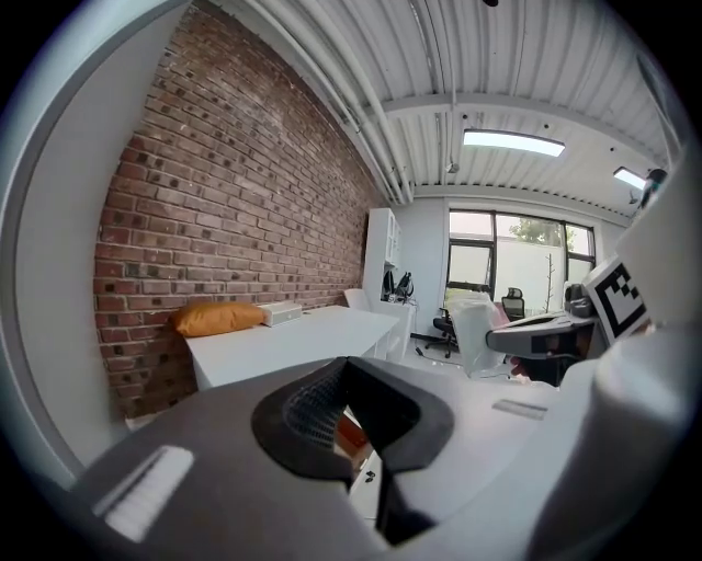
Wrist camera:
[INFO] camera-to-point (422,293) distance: 2.87 meters
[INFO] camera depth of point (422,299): 2.87 meters
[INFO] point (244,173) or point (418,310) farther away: point (418,310)
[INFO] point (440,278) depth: 2.78 meters
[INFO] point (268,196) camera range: 0.83 meters
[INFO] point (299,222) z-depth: 1.09 meters
